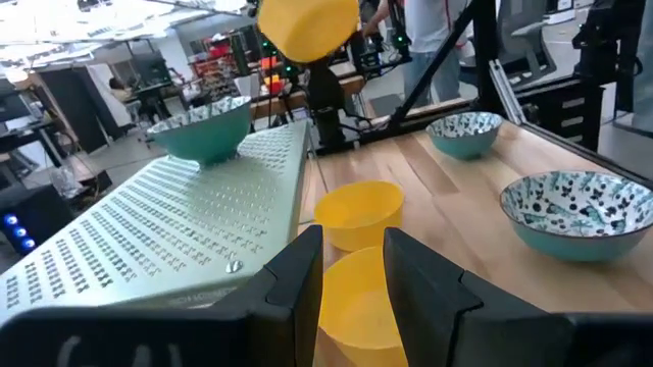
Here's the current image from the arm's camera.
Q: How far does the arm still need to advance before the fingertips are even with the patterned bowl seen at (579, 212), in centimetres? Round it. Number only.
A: 23
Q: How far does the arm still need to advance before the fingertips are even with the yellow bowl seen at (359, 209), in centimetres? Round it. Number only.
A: 36
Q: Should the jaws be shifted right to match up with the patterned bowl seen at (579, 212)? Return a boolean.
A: true
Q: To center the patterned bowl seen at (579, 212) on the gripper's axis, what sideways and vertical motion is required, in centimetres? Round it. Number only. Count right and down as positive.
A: [26, 9]
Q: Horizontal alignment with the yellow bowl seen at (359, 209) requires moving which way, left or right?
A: right
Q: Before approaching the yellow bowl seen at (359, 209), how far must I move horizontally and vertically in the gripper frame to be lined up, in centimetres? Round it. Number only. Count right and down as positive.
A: [3, 15]
